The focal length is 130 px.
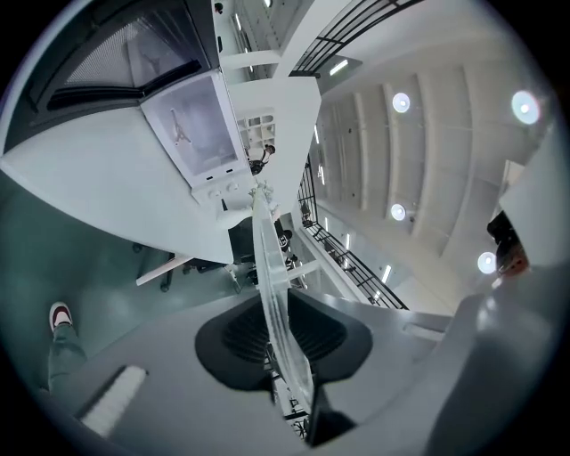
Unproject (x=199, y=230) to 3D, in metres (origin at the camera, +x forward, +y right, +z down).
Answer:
(0.478, -0.322, 0.012)

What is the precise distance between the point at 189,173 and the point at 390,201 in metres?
6.278

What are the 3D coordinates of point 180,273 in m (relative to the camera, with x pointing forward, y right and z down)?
(1.219, -1.097, 0.509)

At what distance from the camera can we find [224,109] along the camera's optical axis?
303 mm

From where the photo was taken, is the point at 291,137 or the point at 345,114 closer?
the point at 291,137

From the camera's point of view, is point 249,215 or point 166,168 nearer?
point 166,168

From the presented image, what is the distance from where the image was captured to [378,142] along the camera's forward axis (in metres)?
4.041

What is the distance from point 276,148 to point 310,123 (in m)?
1.302

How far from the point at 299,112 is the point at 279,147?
113.9 centimetres

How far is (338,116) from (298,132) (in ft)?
11.797

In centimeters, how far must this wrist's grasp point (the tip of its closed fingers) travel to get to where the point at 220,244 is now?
63.6

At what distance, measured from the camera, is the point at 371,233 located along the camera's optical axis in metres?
5.069

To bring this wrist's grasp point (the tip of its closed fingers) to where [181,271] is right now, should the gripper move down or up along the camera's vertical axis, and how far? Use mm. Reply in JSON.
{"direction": "down", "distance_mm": 434}

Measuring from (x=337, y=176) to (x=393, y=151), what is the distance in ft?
10.180

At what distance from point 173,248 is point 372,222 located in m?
6.593

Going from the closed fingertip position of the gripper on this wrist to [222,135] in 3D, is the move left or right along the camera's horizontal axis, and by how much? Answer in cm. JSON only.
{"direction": "left", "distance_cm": 20.1}

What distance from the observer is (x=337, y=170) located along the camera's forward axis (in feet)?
21.128

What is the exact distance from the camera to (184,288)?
121.4 cm

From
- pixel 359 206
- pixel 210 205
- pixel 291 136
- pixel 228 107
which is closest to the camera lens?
pixel 228 107

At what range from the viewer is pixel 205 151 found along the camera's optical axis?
0.394m

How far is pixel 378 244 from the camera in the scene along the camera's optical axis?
4.698 metres

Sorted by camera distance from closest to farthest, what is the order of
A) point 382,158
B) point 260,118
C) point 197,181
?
point 197,181 → point 260,118 → point 382,158

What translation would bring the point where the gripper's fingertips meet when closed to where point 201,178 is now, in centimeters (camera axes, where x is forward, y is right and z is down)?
(34.0, -30.9, -23.8)

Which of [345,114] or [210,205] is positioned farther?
[345,114]

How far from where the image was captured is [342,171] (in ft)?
20.529

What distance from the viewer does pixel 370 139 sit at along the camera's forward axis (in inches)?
167.52

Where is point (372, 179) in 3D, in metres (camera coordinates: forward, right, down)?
(4.993, 3.951, -2.070)
